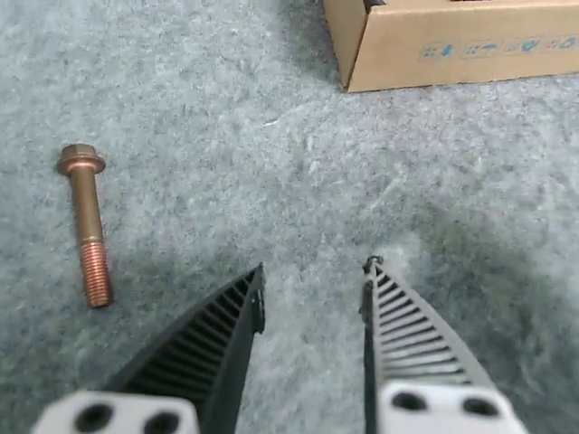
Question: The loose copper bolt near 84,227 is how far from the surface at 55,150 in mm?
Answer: 50

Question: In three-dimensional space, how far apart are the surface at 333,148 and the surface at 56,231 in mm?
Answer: 136

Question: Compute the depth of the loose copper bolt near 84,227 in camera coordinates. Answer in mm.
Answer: 178

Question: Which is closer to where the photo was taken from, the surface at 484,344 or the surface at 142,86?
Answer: surface at 484,344

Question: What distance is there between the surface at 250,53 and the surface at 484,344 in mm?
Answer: 189

